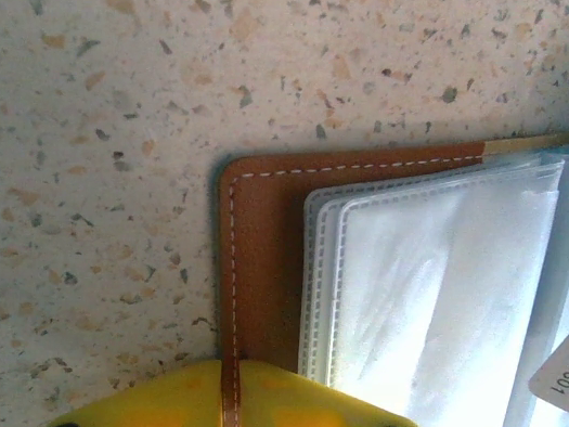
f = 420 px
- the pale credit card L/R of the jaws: right
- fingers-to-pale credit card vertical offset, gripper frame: 1.1 cm down
